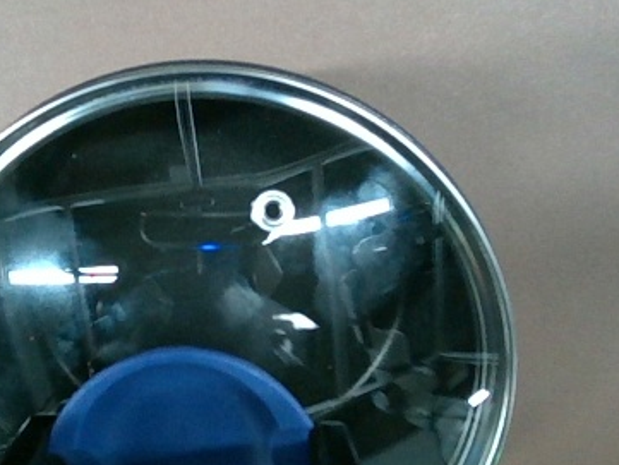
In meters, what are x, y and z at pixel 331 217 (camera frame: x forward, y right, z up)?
(0.190, 0.006, 0.004)

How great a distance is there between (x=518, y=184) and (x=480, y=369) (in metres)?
0.098

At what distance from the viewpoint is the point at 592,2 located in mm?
250

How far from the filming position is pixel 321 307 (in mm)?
194

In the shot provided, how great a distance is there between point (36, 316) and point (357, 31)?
15.0 centimetres

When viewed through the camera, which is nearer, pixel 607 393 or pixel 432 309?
pixel 432 309

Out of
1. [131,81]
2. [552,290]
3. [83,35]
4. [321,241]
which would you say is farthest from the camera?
[552,290]

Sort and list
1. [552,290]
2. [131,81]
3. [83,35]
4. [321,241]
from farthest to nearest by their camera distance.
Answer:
[552,290], [83,35], [321,241], [131,81]

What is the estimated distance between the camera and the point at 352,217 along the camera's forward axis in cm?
18.9

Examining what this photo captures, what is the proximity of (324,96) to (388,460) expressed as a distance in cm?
10.6

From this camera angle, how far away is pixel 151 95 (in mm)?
171

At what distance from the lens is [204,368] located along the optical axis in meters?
0.139

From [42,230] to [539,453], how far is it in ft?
0.743

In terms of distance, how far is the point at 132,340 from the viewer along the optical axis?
186 mm

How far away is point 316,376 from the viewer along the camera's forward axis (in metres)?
0.195

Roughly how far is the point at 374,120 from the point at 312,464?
0.087 meters

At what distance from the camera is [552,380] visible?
0.937 feet

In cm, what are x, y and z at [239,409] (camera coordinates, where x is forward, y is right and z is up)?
(14.3, -1.5, -3.8)

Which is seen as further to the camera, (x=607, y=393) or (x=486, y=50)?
(x=607, y=393)

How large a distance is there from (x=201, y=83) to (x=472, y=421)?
0.393ft

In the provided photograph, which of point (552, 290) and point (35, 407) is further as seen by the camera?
point (552, 290)

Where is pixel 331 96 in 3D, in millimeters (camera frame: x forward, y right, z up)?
(175, 5, 35)

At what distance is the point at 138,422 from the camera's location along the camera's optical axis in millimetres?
141
